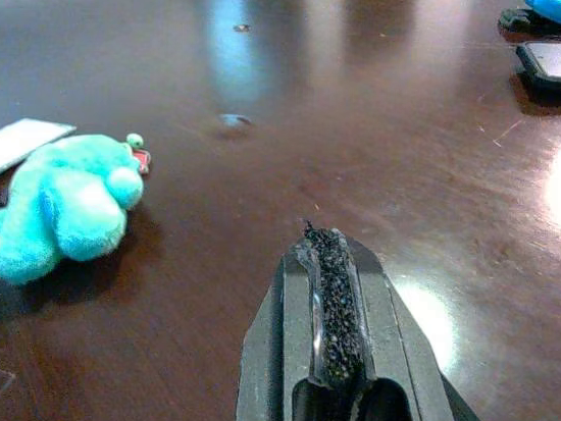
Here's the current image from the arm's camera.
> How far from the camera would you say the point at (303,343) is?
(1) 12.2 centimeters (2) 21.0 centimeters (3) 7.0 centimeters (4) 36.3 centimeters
3
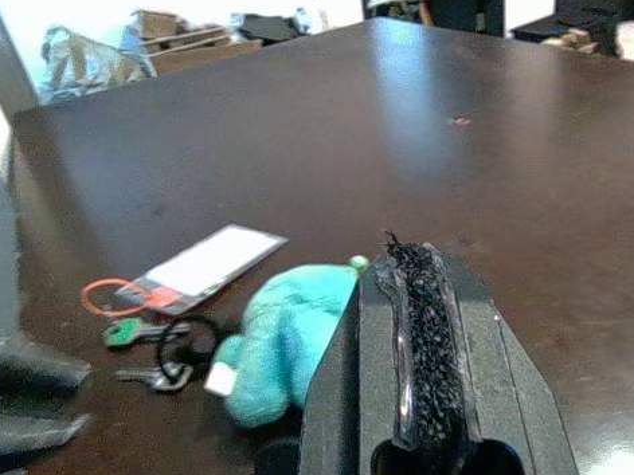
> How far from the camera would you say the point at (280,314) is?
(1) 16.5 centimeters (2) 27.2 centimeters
2
